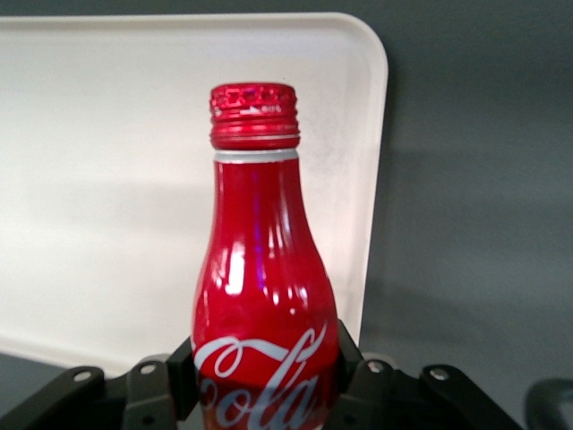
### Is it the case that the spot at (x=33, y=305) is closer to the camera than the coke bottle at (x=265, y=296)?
nope

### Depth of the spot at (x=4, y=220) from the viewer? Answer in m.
0.297 metres

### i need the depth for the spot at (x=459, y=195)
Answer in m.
0.219 metres

